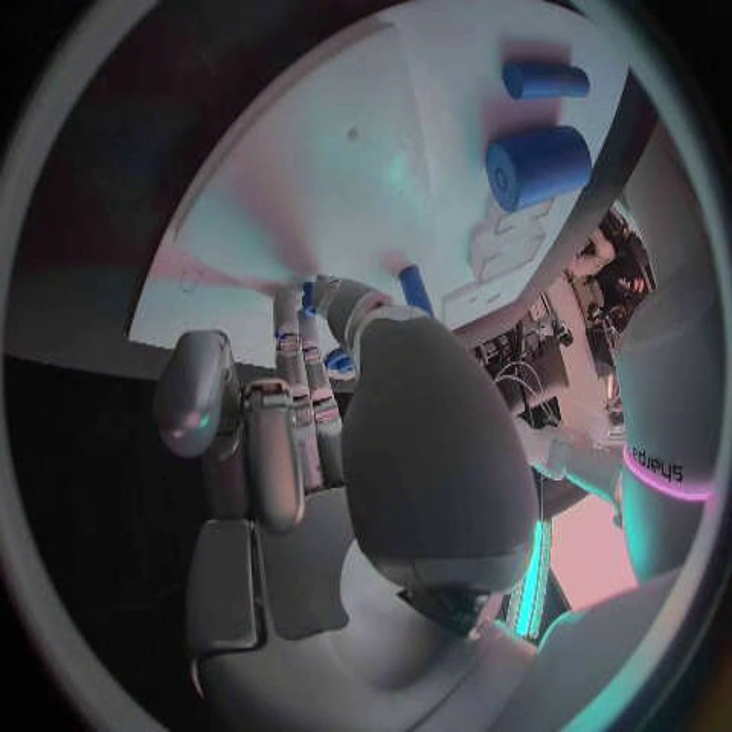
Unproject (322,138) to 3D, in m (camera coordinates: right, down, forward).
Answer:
(-0.015, -0.069, 0.059)

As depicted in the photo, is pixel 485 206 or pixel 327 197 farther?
pixel 485 206

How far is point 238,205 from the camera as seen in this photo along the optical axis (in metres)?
0.067

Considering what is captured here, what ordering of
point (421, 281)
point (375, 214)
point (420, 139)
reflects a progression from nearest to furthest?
point (420, 139)
point (375, 214)
point (421, 281)

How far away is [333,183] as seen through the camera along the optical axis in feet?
0.255

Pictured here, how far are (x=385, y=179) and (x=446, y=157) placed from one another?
0.113ft

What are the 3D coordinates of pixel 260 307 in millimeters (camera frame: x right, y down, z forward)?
(-80, -36, 147)

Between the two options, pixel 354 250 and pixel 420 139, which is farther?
pixel 354 250

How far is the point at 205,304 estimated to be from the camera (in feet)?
0.392

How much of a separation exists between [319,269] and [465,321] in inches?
11.95

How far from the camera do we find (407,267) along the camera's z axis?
14.4cm

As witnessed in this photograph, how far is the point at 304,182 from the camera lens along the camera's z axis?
0.071 meters

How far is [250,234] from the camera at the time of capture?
0.265 feet

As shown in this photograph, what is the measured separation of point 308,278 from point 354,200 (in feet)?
0.163

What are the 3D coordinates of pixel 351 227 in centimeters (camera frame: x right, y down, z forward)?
(-0.6, -6.0, 10.3)

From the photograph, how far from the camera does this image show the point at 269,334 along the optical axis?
0.622ft

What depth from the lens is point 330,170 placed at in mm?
72

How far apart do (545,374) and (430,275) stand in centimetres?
171.6

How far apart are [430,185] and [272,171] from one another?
8.2 cm

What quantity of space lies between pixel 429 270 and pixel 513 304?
324mm

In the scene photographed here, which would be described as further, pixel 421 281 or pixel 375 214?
pixel 421 281

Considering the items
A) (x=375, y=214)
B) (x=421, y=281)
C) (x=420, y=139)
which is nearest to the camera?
(x=420, y=139)

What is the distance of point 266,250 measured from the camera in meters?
0.092
